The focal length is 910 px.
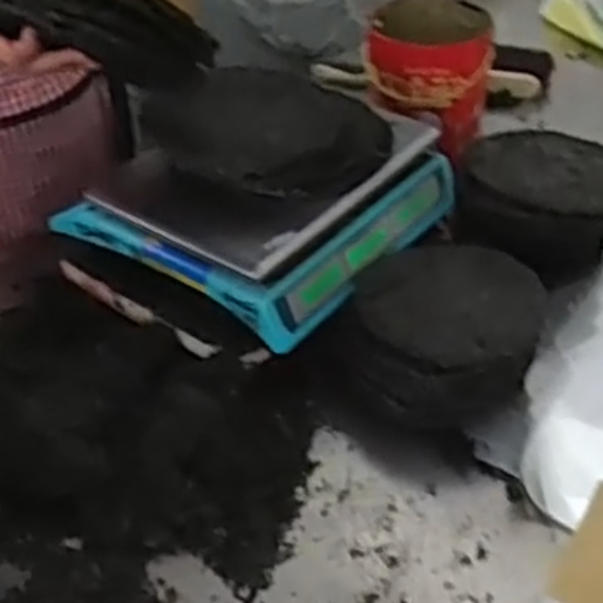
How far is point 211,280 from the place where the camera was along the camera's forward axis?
2.986ft

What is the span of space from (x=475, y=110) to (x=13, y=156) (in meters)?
0.610

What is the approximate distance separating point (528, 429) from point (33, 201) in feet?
2.179

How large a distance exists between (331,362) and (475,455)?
18.3 centimetres

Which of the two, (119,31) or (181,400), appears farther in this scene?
(181,400)

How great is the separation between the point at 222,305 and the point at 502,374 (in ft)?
0.948

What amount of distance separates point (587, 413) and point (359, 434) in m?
0.317

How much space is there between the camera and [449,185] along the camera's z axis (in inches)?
42.79

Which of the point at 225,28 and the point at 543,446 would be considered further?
the point at 225,28

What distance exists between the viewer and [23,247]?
1171 millimetres

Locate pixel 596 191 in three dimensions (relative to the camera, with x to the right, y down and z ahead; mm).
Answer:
(345, -129, 1054)

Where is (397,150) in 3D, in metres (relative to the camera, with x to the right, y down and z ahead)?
(0.108, -0.167, 1.028)

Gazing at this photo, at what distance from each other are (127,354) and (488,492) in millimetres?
381

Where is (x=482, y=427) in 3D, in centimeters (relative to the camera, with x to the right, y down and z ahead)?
(19.7, 13.7, 97.4)

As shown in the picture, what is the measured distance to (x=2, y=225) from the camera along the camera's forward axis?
3.762 ft

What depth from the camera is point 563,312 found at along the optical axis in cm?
108.3

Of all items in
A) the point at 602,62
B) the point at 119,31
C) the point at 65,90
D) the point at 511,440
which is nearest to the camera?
the point at 119,31

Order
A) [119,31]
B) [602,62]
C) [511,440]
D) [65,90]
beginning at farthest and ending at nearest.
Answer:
[602,62]
[65,90]
[511,440]
[119,31]

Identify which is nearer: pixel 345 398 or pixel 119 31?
pixel 119 31

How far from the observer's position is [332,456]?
91.4 cm

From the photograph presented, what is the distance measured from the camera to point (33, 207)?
3.836 ft

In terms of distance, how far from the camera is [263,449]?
35.26 inches

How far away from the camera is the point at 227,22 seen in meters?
1.738
